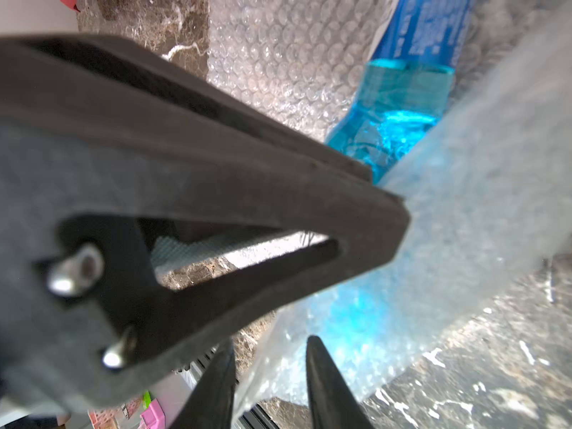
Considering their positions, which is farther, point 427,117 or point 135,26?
point 135,26

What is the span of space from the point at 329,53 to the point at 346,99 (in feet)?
0.088

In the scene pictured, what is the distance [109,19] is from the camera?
12.20 inches

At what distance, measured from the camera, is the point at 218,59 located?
0.198 m

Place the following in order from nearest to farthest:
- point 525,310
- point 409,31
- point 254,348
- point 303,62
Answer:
point 409,31 → point 525,310 → point 303,62 → point 254,348

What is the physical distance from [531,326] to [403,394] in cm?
8.4

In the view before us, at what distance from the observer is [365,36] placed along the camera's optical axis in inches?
5.04

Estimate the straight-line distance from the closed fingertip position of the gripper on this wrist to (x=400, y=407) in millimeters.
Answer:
126

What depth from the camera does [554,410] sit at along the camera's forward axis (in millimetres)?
116

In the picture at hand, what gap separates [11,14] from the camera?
0.371m

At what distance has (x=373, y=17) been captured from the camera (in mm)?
125

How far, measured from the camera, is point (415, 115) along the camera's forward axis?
88 millimetres

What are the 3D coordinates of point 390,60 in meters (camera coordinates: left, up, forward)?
(-0.036, 0.050, 0.085)

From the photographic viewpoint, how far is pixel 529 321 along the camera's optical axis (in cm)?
11.4

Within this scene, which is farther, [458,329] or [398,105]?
[458,329]

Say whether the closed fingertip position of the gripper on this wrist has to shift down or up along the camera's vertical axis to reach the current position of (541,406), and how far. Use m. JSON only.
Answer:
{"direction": "down", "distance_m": 0.032}

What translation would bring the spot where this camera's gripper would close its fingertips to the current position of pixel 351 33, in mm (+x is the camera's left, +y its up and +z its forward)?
(-41, 141, 37)

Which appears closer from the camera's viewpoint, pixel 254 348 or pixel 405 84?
pixel 405 84

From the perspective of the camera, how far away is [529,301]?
0.370 feet

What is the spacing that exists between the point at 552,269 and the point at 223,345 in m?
0.135

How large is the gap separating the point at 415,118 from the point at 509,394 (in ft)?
0.442

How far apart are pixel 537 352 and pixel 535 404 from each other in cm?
2.5

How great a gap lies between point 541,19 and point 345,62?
0.075 m

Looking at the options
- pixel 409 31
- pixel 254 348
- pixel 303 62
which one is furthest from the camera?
pixel 254 348

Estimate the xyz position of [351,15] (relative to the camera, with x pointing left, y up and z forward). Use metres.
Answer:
(-0.034, 0.099, 0.131)

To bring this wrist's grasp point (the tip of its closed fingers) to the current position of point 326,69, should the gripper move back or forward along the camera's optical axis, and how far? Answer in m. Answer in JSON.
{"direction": "forward", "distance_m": 0.049}

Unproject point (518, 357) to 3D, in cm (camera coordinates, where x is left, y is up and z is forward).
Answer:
(-10.8, -6.2, 12.0)
